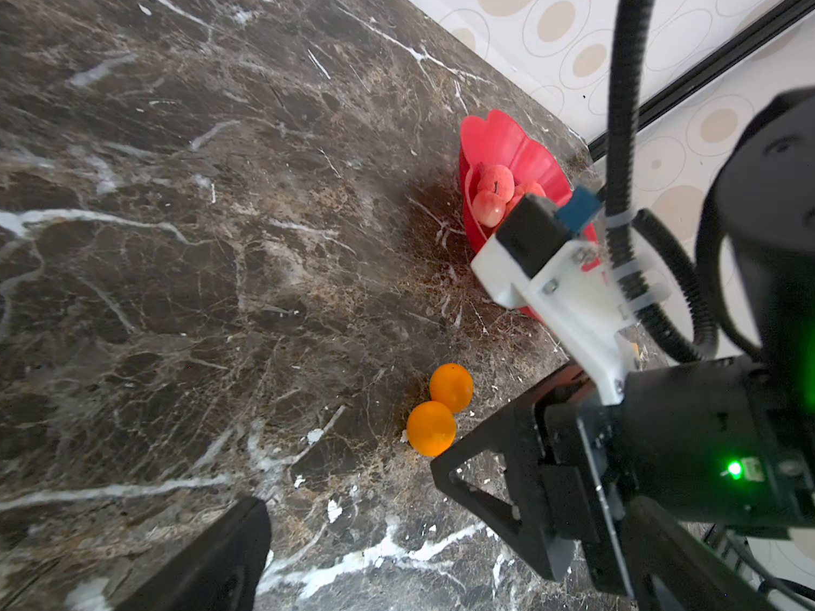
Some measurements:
Give the straight-line distance between the loose tangerines @ x=430, y=428 and the tool tip. Report lengths in millimetres.

137 mm

